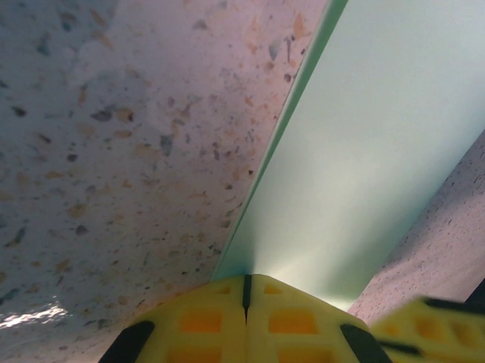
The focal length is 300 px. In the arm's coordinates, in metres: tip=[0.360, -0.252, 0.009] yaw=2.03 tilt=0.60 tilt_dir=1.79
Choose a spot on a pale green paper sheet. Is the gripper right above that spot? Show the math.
Pale green paper sheet: pixel (388, 115)
Spot straight below the gripper: (243, 285)
Gap right in the picture ≈ 0.051 m
Gap up in the picture ≈ 0.047 m
Picture right, in the arm's axes = (cos(yaw), sin(yaw)) = (cos(2.03), sin(2.03)) = (-0.443, 0.896)
Picture up, in the arm's axes = (-sin(yaw), cos(yaw)) = (-0.896, -0.443)
Move = gap right × picture right + gap up × picture up = 0.051 × (-0.443, 0.896) + 0.047 × (-0.896, -0.443) = (-0.065, 0.025) m
Goal = tip + move = (0.360, -0.252) + (-0.065, 0.025) = (0.295, -0.227) m
Length of the move = √((-0.065)² + 0.025²) = 0.070 m
Lined up (within 0.02 m)? 0.070 ≥ 0.02, so no
